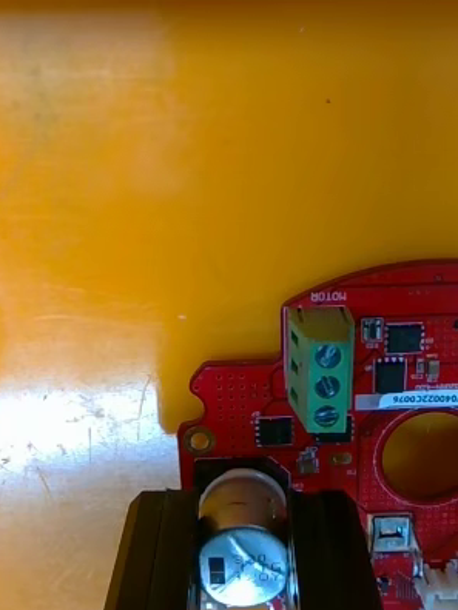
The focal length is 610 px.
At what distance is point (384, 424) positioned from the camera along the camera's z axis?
0.367 ft

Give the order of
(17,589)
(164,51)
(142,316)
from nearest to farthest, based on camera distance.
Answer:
(164,51), (142,316), (17,589)

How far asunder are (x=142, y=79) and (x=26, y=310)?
4.5 centimetres

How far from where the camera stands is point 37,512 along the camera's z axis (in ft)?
0.429

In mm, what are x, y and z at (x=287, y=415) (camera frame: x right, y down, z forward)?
(11, 20, 115)

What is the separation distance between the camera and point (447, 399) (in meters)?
0.111

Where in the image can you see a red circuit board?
[423,370]

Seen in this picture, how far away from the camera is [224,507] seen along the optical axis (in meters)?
0.106

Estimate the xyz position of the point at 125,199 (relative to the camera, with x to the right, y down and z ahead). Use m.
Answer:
(-0.017, -0.017, 0.098)

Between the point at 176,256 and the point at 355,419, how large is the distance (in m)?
0.043

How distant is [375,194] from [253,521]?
5.6 cm

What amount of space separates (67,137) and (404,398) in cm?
7.3

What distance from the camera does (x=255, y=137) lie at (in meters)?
0.093

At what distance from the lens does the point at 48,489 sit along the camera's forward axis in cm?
12.7

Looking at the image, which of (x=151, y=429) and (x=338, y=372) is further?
(x=151, y=429)

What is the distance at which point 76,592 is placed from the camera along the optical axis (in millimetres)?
142

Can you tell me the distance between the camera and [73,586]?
5.56 inches

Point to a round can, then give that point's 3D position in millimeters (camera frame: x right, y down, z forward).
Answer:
(242, 561), at (2, 41, 103)

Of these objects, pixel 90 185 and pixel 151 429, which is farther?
pixel 151 429
